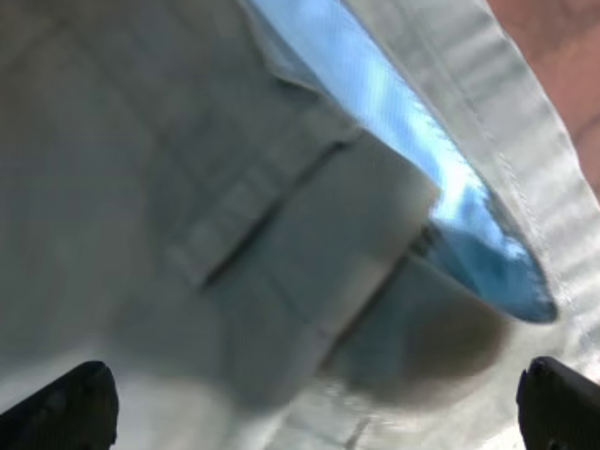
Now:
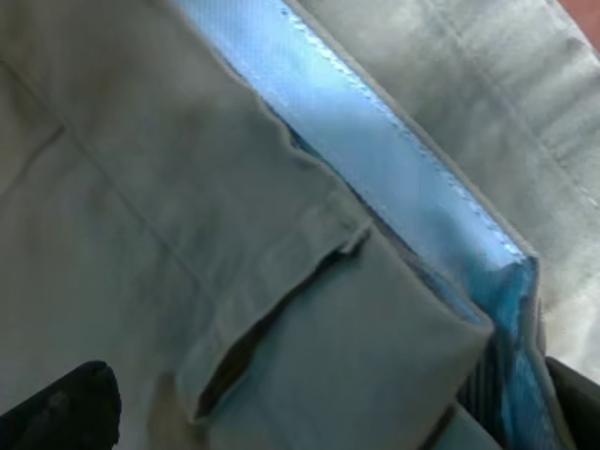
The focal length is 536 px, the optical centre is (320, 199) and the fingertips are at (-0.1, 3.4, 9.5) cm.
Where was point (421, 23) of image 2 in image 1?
out of view
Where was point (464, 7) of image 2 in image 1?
out of view
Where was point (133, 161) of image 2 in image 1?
[139, 58]
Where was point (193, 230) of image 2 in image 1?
[189, 127]
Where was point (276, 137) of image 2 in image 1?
[263, 56]
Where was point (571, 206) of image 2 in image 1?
[474, 137]
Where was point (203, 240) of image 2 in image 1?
[199, 135]
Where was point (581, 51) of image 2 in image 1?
[490, 24]
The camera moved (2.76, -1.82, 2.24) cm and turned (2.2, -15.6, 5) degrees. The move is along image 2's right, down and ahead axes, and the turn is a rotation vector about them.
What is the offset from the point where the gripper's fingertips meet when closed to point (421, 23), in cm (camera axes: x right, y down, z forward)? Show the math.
Same point in image 1: out of view, so can't triangulate
Depth by eye: about 12.2 cm
Right of the camera = (x - centre x) * depth / focal length = (421 - 320) * 12.2 / 536 = 2.3 cm
Down from the camera = (y - centre y) * depth / focal length = (23 - 199) * 12.2 / 536 = -4.0 cm
Offset = (right, down, depth) - fingertips = (2.3, -4.0, 12.2) - (-0.1, 3.4, 9.5) = (2.4, -7.4, 2.7) cm
Between the fingers? no
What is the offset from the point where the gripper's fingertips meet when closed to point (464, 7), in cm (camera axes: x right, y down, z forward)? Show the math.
Same point in image 1: out of view, so can't triangulate
Depth by eye: about 12.1 cm
Right of the camera = (x - centre x) * depth / focal length = (464 - 320) * 12.1 / 536 = 3.3 cm
Down from the camera = (y - centre y) * depth / focal length = (7 - 199) * 12.1 / 536 = -4.3 cm
Offset = (right, down, depth) - fingertips = (3.3, -4.3, 12.1) - (-0.1, 3.4, 9.5) = (3.4, -7.7, 2.6) cm
Between the fingers? no
